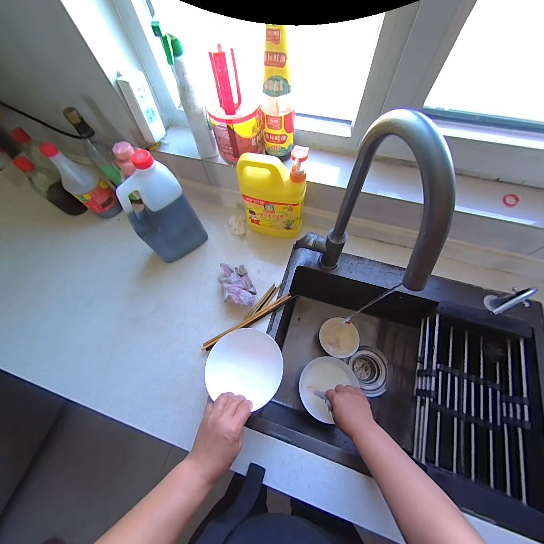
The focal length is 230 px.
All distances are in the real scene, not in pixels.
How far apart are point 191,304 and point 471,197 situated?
2.254 ft

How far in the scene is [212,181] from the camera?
63.9cm

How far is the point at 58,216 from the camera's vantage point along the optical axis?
664 mm

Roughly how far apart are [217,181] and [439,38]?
0.506 metres

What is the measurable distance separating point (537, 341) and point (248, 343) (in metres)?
0.639

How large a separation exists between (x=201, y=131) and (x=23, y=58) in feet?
1.443

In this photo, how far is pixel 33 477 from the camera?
1092mm

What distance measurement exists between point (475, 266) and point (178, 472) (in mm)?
743

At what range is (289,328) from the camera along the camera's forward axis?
731 mm

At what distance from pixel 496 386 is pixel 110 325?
93.9 cm

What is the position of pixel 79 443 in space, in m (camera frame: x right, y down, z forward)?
(-1.014, 0.899, 1.207)

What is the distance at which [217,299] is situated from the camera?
0.574m

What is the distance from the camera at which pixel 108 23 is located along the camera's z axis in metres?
0.438

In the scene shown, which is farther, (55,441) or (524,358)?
(55,441)

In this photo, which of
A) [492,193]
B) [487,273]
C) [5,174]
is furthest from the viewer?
[5,174]

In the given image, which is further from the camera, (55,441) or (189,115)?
(55,441)

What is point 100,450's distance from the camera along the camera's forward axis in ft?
4.099

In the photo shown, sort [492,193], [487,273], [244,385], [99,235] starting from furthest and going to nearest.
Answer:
1. [99,235]
2. [487,273]
3. [492,193]
4. [244,385]

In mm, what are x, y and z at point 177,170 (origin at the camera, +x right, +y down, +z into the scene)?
(-265, -283, 641)

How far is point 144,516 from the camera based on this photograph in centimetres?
28.2

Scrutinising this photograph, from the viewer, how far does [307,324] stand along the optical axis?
0.753m

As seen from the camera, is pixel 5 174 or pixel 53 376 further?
pixel 5 174

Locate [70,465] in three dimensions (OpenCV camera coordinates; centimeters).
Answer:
(-103.2, 99.2, 117.7)
